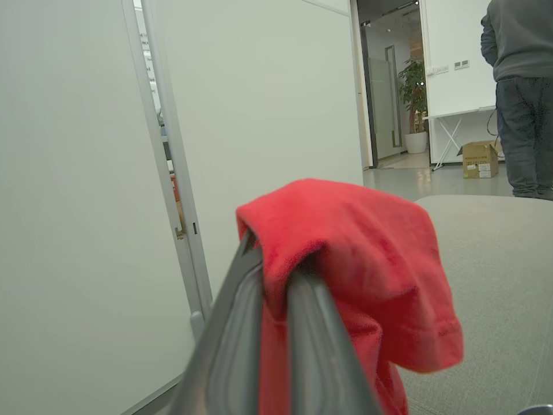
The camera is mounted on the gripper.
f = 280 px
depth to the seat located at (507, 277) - 58 centimetres
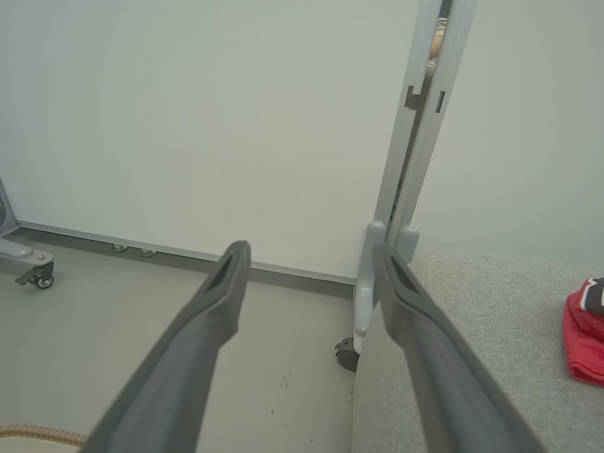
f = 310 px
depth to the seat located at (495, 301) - 29 centimetres
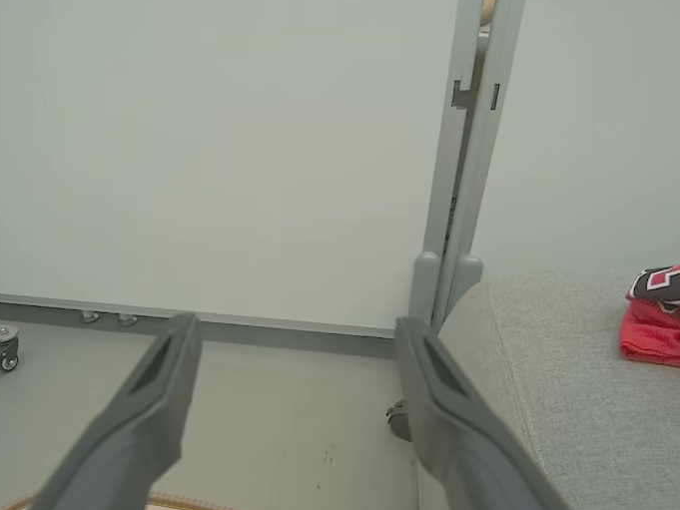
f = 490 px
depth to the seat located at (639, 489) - 29 centimetres
